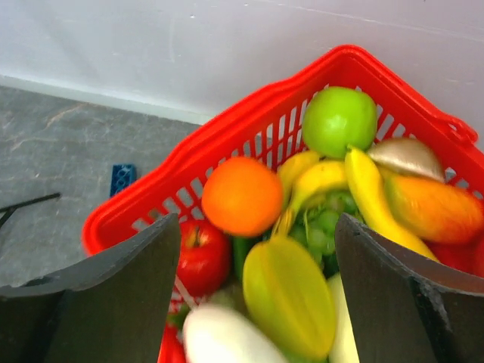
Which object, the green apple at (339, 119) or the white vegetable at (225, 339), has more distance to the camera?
the green apple
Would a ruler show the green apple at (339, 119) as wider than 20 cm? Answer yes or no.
no
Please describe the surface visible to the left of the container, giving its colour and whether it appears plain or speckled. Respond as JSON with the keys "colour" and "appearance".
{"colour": "grey", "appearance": "speckled"}
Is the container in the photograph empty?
No, the container is not empty.
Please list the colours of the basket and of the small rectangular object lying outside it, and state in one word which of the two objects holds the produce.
Basket
